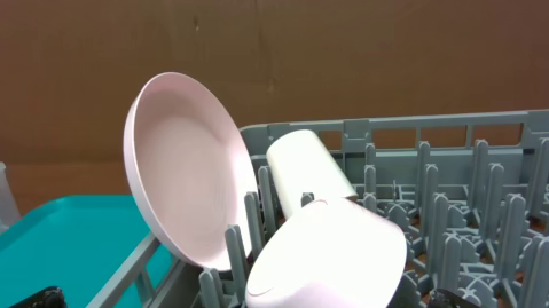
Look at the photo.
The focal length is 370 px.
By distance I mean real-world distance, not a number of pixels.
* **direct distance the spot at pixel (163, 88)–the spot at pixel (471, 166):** 34.4 centimetres
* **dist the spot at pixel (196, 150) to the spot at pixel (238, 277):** 13.6 centimetres
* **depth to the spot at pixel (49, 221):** 51.8 centimetres
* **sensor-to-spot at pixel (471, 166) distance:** 43.4 centimetres
